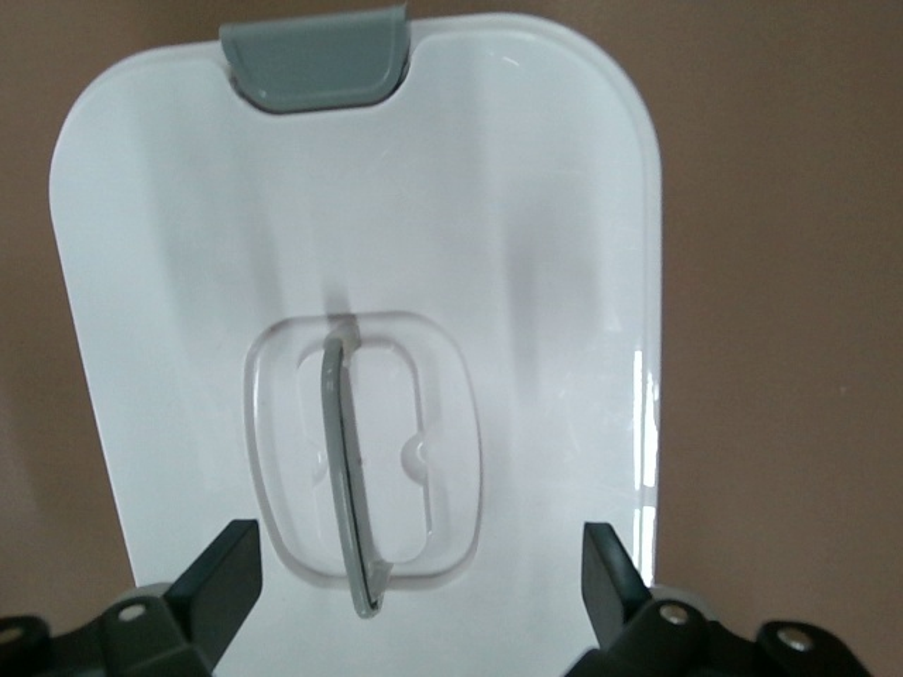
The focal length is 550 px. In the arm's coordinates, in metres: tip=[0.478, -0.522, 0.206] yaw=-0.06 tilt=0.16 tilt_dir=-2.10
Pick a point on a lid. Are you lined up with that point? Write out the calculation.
Lid: pixel (390, 296)
Spot straight below the gripper: (441, 463)
Error right in the image ≈ -0.017 m
Error up in the image ≈ 0.069 m
Image right, in the arm's axes = (cos(yaw), sin(yaw)) = (cos(-0.06), sin(-0.06)) = (0.998, -0.060)
Image up, in the arm's axes = (-sin(yaw), cos(yaw)) = (0.060, 0.998)
Move = error right · image right + error up · image up = -0.017 · (0.998, -0.060) + 0.069 · (0.060, 0.998) = (-0.013, 0.070) m
New position = tip + move = (0.478, -0.522) + (-0.013, 0.070) = (0.465, -0.452) m
Distance to move = √((-0.013)² + 0.070²) = 0.071 m
Lined up (within 0.02 m)? 0.071 ≥ 0.02, so no
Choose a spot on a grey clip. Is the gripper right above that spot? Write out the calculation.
Grey clip: pixel (330, 59)
Spot straight below the gripper: (441, 463)
Error right in the image ≈ -0.032 m
Error up in the image ≈ 0.150 m
Image right, in the arm's axes = (cos(yaw), sin(yaw)) = (cos(-0.06), sin(-0.06)) = (0.998, -0.060)
Image up, in the arm's axes = (-sin(yaw), cos(yaw)) = (0.060, 0.998)
Move = error right · image right + error up · image up = -0.032 · (0.998, -0.060) + 0.150 · (0.060, 0.998) = (-0.023, 0.152) m
New position = tip + move = (0.478, -0.522) + (-0.023, 0.152) = (0.455, -0.370) m
Distance to move = √((-0.023)² + 0.152²) = 0.154 m
Lined up (within 0.02 m)? 0.154 ≥ 0.02, so no
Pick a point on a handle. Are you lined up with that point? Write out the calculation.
Handle: pixel (368, 570)
Spot straight below the gripper: (441, 463)
Error right in the image ≈ -0.030 m
Error up in the image ≈ -0.046 m
Image right, in the arm's axes = (cos(yaw), sin(yaw)) = (cos(-0.06), sin(-0.06)) = (0.998, -0.060)
Image up, in the arm's axes = (-sin(yaw), cos(yaw)) = (0.060, 0.998)
Move = error right · image right + error up · image up = -0.030 · (0.998, -0.060) + (-0.046) · (0.060, 0.998) = (-0.033, -0.044) m
New position = tip + move = (0.478, -0.522) + (-0.033, -0.044) = (0.445, -0.566) m
Distance to move = √((-0.033)² + (-0.044)²) = 0.055 m
Lined up (within 0.02 m)? 0.055 ≥ 0.02, so no
